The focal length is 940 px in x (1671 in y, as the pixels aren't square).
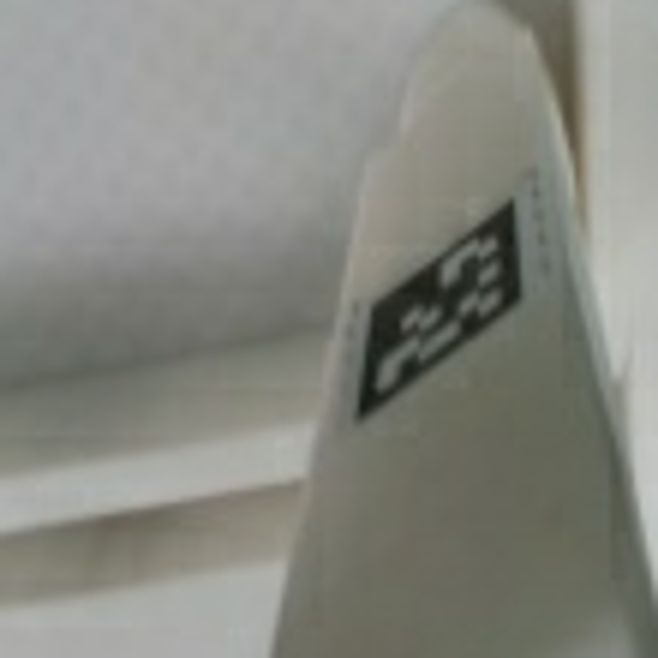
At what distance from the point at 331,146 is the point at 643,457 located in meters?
0.072

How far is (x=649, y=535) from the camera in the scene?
0.588ft

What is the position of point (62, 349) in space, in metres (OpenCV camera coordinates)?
(-0.058, 0.003, 0.215)

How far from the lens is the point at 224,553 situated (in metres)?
0.195

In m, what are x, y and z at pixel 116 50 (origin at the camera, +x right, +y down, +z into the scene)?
(-0.043, -0.032, 0.199)

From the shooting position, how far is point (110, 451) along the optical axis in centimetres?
19.7

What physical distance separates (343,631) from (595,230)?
0.103m

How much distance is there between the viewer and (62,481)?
197mm

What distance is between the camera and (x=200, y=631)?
19.4 cm

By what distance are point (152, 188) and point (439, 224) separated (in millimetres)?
91

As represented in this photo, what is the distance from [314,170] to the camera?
0.199 m

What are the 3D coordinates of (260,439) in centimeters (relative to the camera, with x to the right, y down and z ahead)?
(-1.4, 1.3, 19.2)

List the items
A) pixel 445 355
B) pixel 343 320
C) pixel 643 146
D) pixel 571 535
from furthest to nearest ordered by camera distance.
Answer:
pixel 643 146, pixel 343 320, pixel 445 355, pixel 571 535

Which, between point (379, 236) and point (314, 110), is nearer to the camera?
point (379, 236)

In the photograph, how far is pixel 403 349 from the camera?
0.111m

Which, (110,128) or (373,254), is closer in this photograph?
(373,254)

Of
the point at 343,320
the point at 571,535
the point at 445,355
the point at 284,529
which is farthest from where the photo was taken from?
the point at 284,529

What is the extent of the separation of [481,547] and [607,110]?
0.099 metres

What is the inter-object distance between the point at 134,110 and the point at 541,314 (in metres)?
0.122

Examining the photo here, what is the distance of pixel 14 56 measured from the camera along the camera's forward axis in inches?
7.94

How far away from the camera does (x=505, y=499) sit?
81 mm

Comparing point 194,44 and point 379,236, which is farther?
point 194,44
